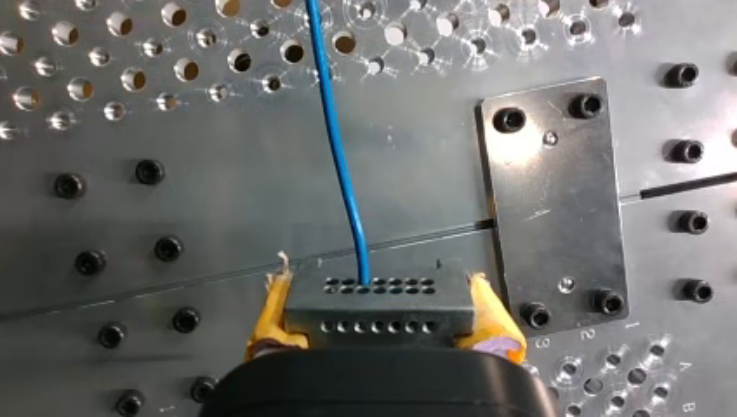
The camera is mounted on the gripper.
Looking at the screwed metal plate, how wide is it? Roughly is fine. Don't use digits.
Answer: five centimetres
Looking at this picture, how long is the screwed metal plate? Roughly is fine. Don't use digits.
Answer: ten centimetres
